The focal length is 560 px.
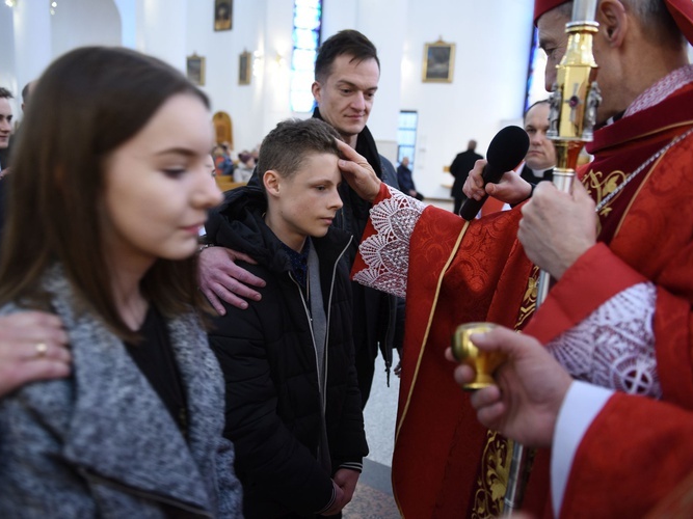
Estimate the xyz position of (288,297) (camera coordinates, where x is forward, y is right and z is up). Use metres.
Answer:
(1.63, -0.17, -0.11)

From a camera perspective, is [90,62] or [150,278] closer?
[90,62]

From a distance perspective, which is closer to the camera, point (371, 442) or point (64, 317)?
point (64, 317)

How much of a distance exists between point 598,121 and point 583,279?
0.55 m

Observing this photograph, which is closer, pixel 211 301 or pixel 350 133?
pixel 211 301

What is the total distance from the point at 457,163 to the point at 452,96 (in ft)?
19.8

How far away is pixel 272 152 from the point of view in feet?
5.83

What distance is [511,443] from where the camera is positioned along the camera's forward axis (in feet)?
4.68

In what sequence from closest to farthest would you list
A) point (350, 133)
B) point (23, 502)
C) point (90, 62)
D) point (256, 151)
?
point (23, 502) → point (90, 62) → point (350, 133) → point (256, 151)

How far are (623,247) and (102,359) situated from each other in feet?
3.30

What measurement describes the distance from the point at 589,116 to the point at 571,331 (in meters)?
0.41

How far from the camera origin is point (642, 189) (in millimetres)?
1193

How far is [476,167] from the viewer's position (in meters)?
1.71

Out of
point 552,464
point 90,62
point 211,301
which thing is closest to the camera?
point 90,62

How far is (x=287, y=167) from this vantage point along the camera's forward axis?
1.72m

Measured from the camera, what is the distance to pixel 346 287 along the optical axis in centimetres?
189

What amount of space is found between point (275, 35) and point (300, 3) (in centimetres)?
136

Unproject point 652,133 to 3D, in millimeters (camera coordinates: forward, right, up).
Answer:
(1260, 681, 281)

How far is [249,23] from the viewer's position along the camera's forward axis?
1591cm

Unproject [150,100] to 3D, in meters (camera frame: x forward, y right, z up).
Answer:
(0.82, -0.29, 0.24)

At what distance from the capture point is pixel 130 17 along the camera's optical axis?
13262mm

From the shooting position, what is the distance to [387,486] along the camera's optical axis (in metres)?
2.78

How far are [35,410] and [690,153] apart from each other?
4.13 ft
